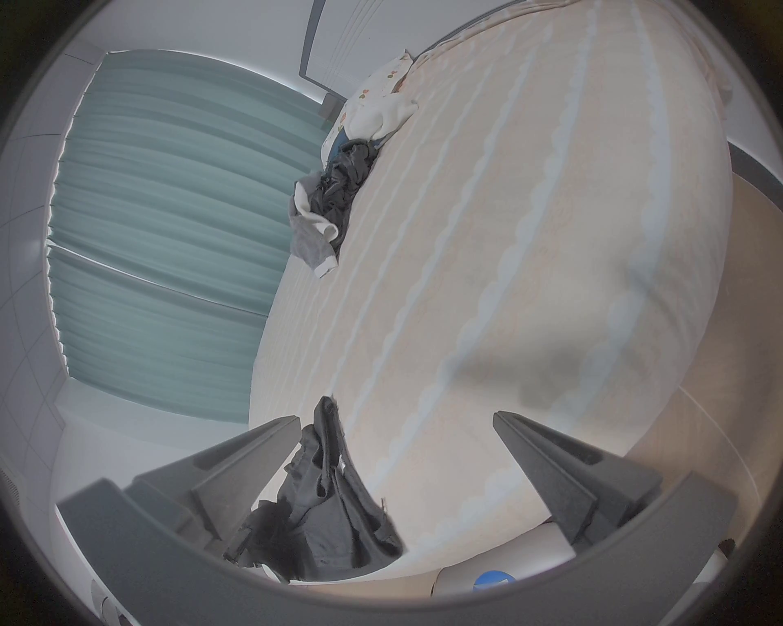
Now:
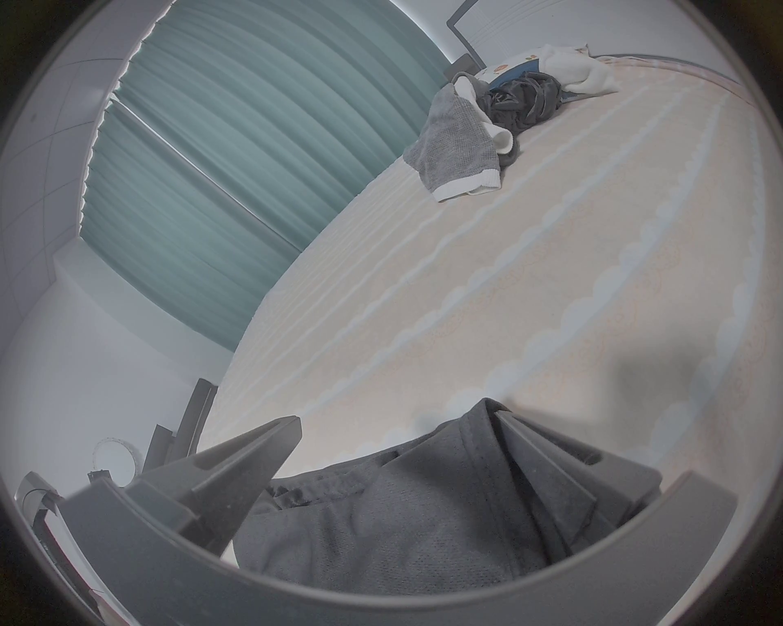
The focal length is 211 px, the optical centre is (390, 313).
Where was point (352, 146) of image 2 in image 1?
[271, 214]
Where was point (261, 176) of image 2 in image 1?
[208, 268]
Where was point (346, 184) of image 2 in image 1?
[279, 246]
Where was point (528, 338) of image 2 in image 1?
[335, 362]
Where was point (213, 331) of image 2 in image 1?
[222, 414]
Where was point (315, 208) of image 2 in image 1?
[264, 276]
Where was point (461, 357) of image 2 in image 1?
[323, 376]
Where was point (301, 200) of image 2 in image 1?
[249, 275]
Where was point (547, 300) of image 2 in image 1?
[340, 343]
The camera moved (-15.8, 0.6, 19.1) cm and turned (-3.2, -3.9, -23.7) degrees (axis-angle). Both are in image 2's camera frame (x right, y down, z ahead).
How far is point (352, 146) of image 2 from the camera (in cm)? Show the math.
Match in image 1: (271, 214)
Lens distortion: too large to triangulate
Estimated depth ≈ 114.5 cm
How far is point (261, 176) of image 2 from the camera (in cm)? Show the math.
Match in image 1: (208, 268)
Lens distortion: too large to triangulate
Estimated depth ≈ 115.1 cm
